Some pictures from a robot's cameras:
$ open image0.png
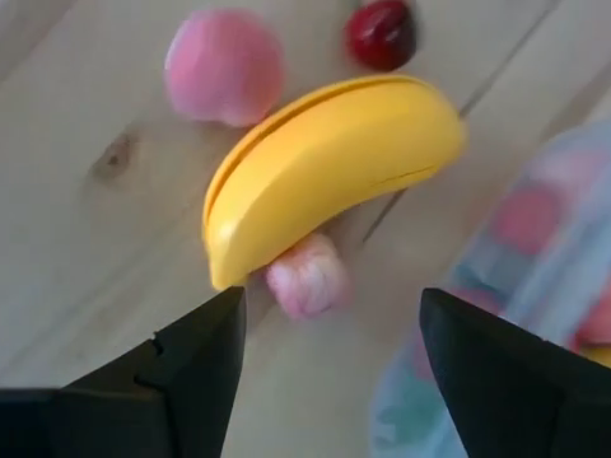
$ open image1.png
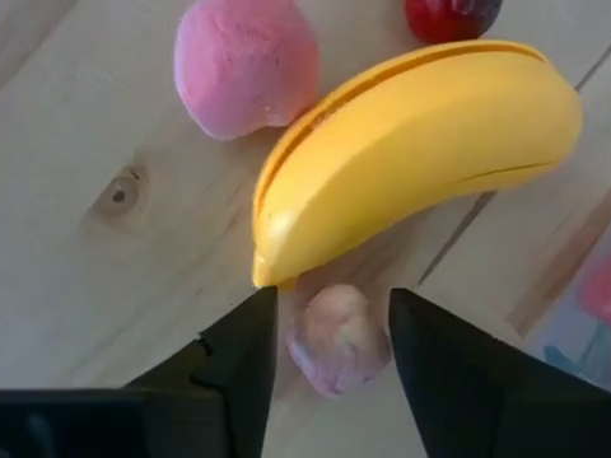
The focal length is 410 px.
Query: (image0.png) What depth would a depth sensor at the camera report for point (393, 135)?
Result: 12.1 cm
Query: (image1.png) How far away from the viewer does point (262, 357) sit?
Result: 8.1 cm
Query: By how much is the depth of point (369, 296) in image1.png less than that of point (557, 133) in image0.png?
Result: 4.7 cm
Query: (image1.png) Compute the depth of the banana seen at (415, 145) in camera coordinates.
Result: 8.9 cm
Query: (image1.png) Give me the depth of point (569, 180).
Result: 13.4 cm
